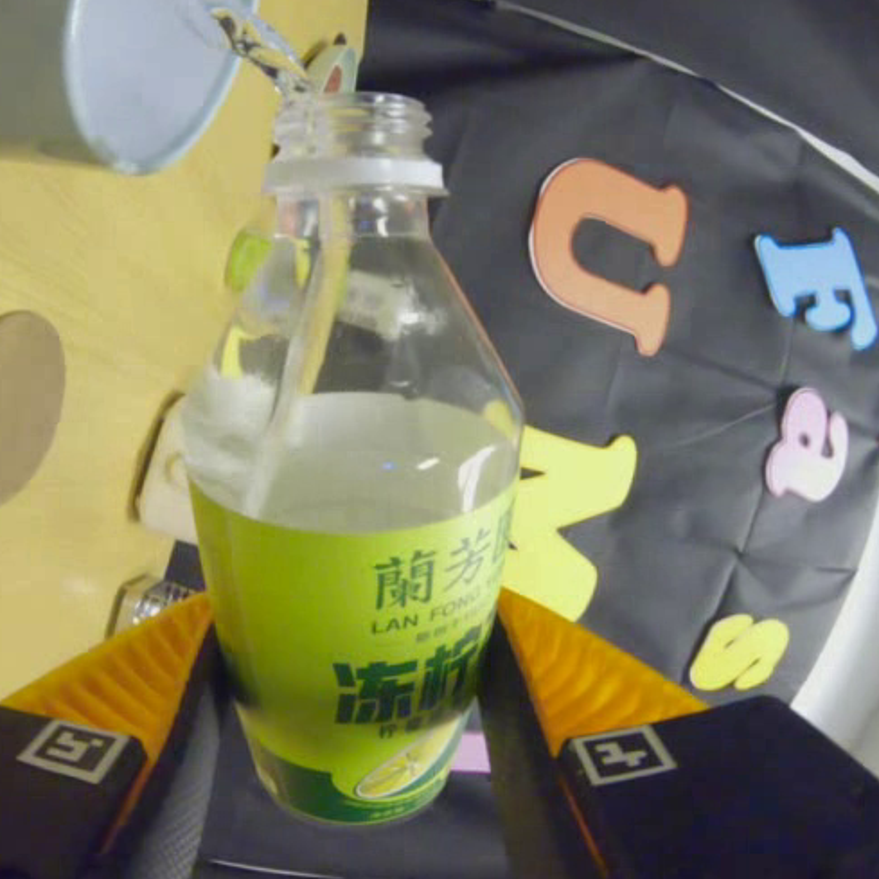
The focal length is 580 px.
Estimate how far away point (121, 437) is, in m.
0.451
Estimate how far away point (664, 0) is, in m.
0.698
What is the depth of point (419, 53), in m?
0.792
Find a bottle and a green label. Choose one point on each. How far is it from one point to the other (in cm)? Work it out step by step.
Bottle: at (351, 416), depth ≈ 9.0 cm
Green label: at (351, 613), depth ≈ 8.9 cm
Gap in the image plane ≈ 3.9 cm
Depth gap = 9.0 − 8.9 = 0.1 cm
Distance = √(gap in the image plane² + depth gap²) = √(3.9² + 0.1²) = 3.9 cm
